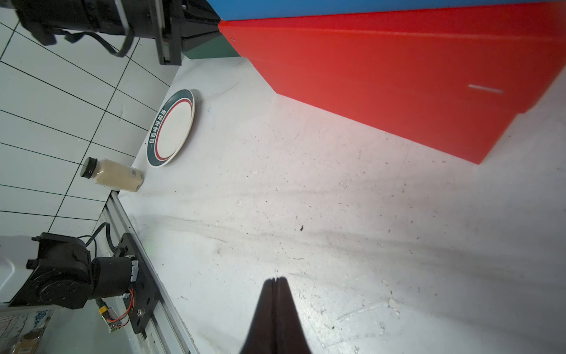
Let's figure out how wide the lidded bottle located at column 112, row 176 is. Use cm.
5.4
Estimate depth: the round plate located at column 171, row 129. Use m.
0.471
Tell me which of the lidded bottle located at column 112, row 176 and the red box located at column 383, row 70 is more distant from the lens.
lidded bottle
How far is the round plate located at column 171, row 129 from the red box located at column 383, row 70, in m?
0.470
